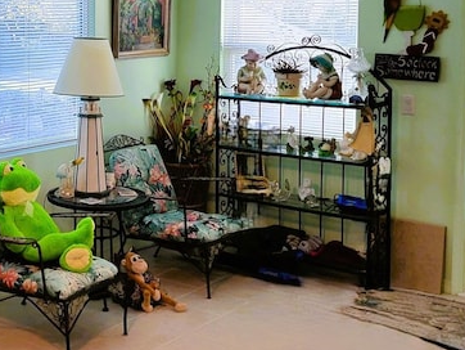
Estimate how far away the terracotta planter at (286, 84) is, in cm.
498.8
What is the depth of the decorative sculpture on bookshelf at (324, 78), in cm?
487.1
